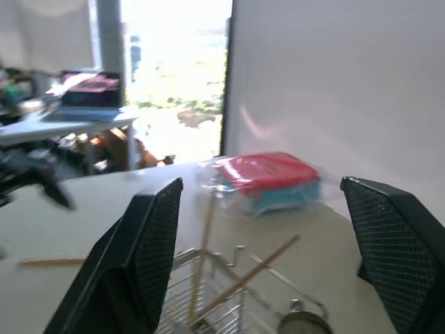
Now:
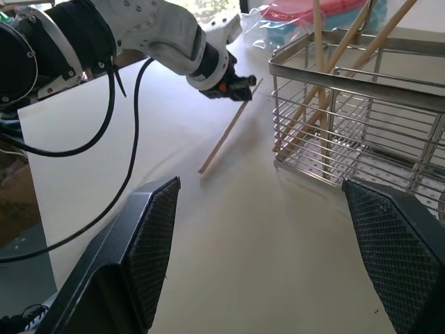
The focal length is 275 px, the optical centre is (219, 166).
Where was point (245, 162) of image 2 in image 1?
out of view
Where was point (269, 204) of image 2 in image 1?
out of view
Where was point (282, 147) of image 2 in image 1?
out of view
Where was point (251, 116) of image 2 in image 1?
hidden
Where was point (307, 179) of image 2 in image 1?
out of view
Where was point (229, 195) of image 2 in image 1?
out of view
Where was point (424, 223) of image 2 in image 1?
on the gripper
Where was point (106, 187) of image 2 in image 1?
out of view
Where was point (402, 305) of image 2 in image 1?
on the gripper
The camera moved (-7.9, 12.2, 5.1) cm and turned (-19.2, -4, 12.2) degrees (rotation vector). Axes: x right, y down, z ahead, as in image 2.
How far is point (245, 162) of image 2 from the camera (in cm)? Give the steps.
Match in image 1: out of view, so can't triangulate
Depth ≈ 36.6 cm
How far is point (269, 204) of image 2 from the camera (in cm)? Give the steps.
Match in image 1: out of view, so can't triangulate
Depth ≈ 30.8 cm
